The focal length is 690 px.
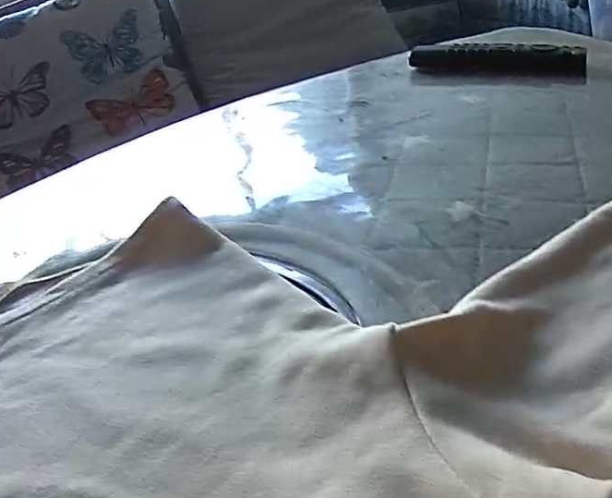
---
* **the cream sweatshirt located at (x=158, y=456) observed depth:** 9 in
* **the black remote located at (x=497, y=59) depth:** 24 in
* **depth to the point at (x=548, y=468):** 7 in
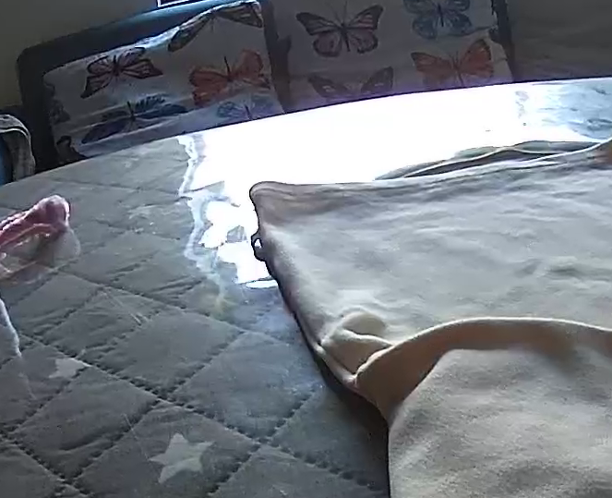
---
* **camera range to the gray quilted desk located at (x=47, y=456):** 10 in
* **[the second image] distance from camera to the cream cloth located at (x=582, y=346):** 9 in
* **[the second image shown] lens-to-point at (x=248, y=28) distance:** 71 in
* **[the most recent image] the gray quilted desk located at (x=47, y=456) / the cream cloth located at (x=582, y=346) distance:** 8 in
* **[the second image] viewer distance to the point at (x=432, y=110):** 23 in
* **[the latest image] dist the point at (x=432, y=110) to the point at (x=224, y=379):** 15 in
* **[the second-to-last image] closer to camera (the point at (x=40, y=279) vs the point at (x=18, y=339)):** the point at (x=18, y=339)
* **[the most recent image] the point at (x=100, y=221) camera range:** 19 in
